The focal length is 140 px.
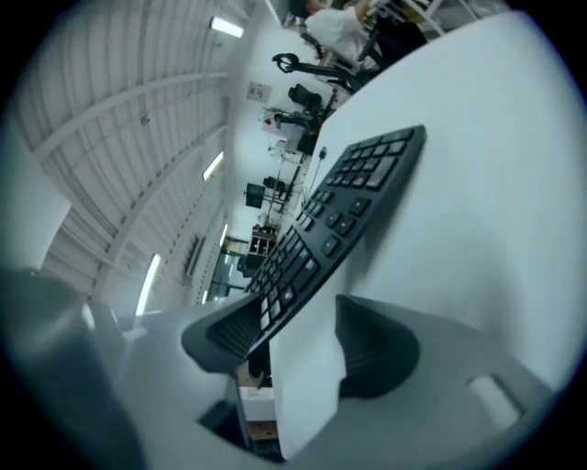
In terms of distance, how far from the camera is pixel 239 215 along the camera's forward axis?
5.910m

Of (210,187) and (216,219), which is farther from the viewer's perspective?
(216,219)

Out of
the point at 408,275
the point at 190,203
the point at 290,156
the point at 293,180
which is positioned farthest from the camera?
the point at 293,180

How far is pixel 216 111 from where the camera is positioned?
265.3cm

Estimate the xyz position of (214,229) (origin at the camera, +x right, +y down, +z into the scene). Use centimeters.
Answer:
(-304.9, 2.4, 472.7)

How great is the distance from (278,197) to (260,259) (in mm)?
2877

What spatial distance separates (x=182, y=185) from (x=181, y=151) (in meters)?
0.801

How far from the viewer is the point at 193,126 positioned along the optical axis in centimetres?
211.1

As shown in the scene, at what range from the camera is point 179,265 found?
2949 mm

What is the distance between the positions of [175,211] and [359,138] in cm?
365.4

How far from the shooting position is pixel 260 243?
14.054ft

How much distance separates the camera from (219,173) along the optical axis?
14.151 ft

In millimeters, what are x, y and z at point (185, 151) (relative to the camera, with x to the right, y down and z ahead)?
(-2253, -1584, 2168)

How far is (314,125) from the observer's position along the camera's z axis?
217.0 cm

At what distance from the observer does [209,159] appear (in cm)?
333.0

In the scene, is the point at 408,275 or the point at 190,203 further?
the point at 190,203

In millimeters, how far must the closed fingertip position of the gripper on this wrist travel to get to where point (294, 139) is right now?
3880

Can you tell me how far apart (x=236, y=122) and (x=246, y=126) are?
317 millimetres

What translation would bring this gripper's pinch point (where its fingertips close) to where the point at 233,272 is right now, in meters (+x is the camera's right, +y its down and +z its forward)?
(-2.369, 1.579, 4.771)

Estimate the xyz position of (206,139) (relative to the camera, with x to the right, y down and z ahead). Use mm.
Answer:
(-2098, -2127, 2589)

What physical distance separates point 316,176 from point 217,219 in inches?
218.17

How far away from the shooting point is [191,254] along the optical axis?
11.691ft

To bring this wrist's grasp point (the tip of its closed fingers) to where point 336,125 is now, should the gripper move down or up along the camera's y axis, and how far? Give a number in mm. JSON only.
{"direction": "up", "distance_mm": 315}

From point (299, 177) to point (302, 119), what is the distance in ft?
6.447

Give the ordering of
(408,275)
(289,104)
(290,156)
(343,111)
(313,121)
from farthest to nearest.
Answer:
1. (290,156)
2. (289,104)
3. (313,121)
4. (343,111)
5. (408,275)

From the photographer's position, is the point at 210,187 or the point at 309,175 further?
the point at 210,187

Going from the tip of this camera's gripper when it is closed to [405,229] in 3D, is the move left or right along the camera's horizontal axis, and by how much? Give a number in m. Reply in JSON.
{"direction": "right", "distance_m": 0.096}
